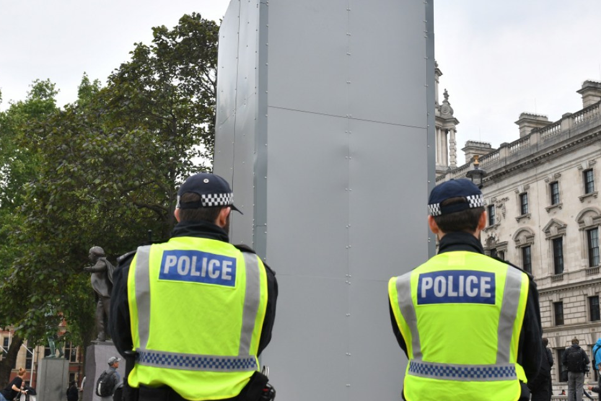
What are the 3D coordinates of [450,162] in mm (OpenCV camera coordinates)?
(11868, -3035, 66113)

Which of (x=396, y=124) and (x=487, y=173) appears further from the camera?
(x=487, y=173)

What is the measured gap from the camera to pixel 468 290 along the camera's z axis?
137 inches

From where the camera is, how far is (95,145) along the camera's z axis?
23.0 meters

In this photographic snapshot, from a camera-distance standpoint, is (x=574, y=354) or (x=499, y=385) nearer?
(x=499, y=385)

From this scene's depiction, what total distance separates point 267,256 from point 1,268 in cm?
3528

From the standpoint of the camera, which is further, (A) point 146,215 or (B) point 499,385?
(A) point 146,215

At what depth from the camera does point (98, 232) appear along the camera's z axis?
2342cm

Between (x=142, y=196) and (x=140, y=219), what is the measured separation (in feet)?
2.19

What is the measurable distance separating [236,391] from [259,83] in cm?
456

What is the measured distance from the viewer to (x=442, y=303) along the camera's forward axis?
11.5 feet

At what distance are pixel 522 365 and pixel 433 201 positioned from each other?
83cm

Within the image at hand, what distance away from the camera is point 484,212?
3.80 m

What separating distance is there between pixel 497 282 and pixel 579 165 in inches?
1859

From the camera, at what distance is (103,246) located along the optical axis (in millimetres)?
24044

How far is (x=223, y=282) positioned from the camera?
3.74 m

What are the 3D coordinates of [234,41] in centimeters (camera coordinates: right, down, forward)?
(-70, -169, 897)

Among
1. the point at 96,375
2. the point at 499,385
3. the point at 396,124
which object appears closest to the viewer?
the point at 499,385

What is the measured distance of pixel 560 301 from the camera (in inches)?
1971

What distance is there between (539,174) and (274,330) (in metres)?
47.1

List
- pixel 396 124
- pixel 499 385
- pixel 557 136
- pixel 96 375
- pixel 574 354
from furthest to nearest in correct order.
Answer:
pixel 557 136, pixel 96 375, pixel 574 354, pixel 396 124, pixel 499 385

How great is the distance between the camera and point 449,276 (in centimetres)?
354

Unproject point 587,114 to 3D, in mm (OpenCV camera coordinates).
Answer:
(16477, -4942, 47840)
